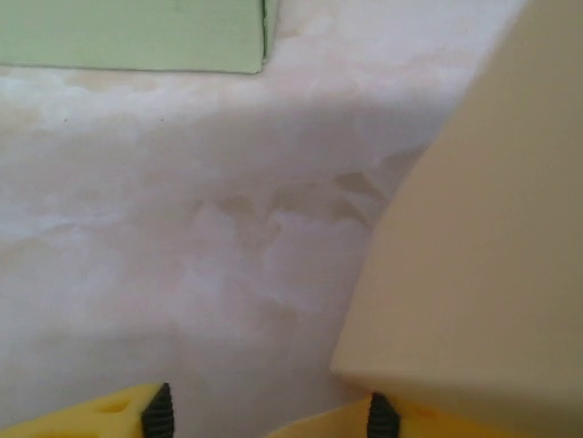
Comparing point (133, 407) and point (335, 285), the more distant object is point (335, 285).
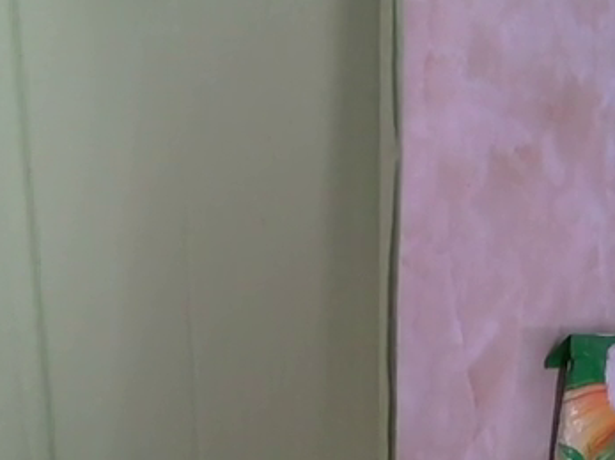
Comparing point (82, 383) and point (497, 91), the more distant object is point (497, 91).
